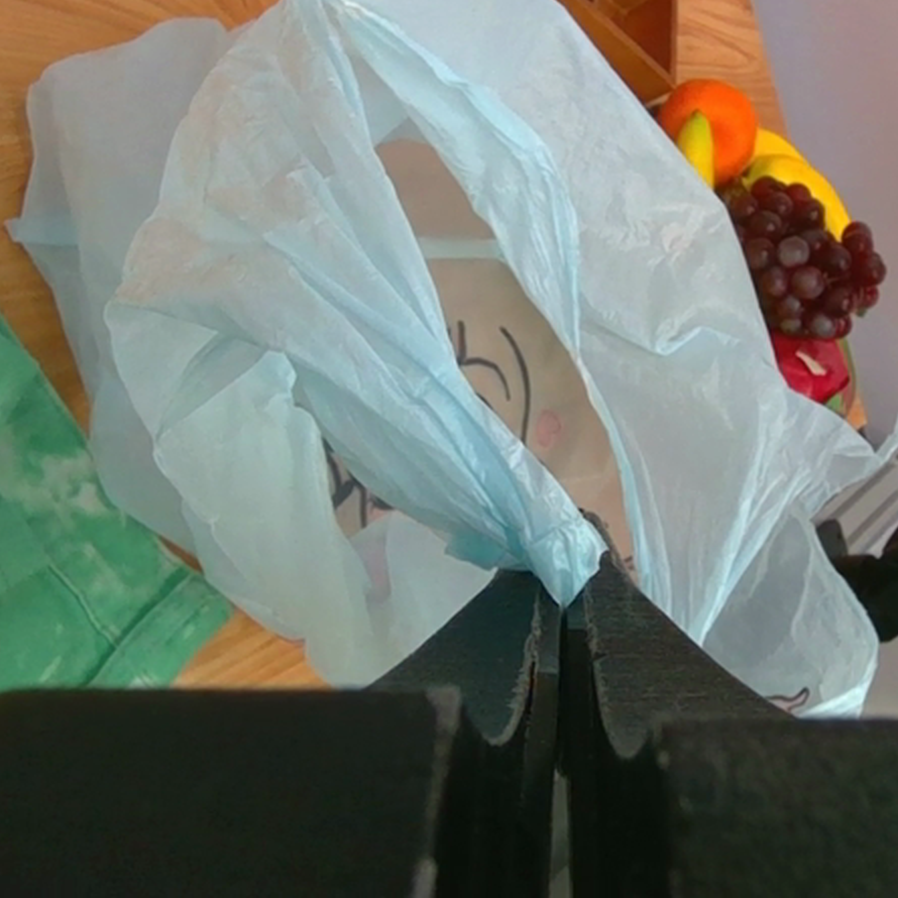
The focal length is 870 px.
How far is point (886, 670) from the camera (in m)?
0.80
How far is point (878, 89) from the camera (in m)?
0.84
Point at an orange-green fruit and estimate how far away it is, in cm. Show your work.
Location: (703, 95)
Endpoints: (678, 86), (750, 158)
Apparent span = √((750 − 678)² + (158 − 86)²) = 102 px
Actual span ≈ 6.9 cm
Depth = focal length × actual span / apparent span = 870 × 6.9 / 102 = 58.9 cm
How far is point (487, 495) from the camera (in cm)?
11.5
